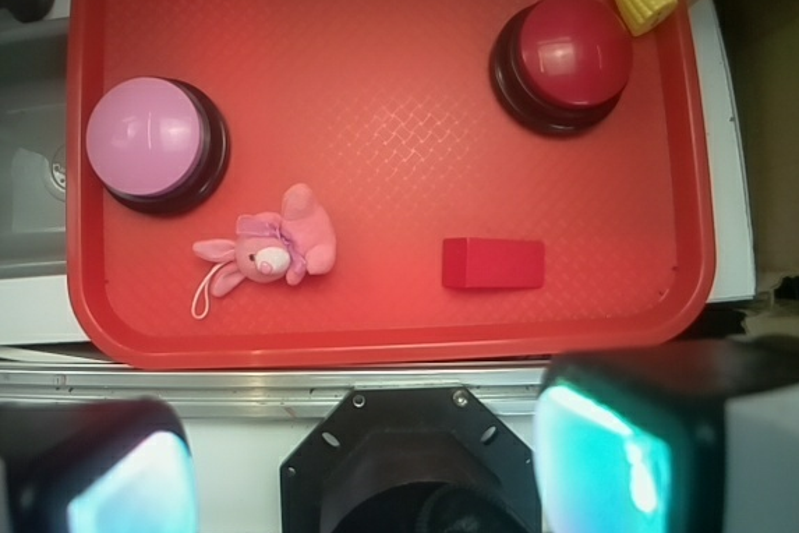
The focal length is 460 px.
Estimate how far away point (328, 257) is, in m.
0.264
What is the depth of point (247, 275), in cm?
26.8
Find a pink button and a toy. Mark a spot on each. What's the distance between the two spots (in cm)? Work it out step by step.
Pink button: at (144, 129), depth ≈ 25.1 cm
Toy: at (293, 244), depth ≈ 26.4 cm
Gap across the image ≈ 10.4 cm
Depth gap = 26.4 - 25.1 = 1.3 cm
Straight-line distance = √(gap across the image² + depth gap²) = √(10.4² + 1.3²) = 10.5 cm
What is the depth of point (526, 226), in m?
0.295
